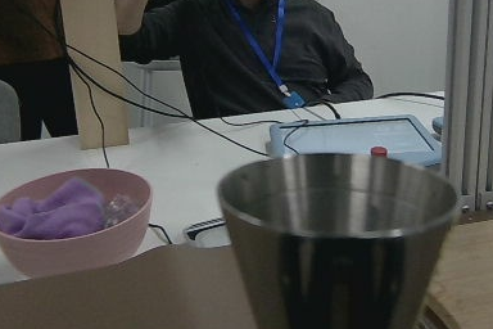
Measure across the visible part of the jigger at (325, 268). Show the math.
Actual size ≈ 5.6 cm
Opposite edges: (239, 268), (434, 268)
Size in the image = 434 − 239 = 195 px
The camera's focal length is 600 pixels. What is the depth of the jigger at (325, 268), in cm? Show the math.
Depth = focal length × actual size ÷ size in the image = 600 × 5.6 ÷ 195 = 17.2 cm
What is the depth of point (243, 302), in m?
0.537
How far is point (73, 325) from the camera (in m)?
0.510
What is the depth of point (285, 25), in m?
1.573
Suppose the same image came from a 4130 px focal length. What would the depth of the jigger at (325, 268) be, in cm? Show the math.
Depth = focal length × actual size ÷ size in the image = 4130 × 5.6 ÷ 195 = 118.6 cm
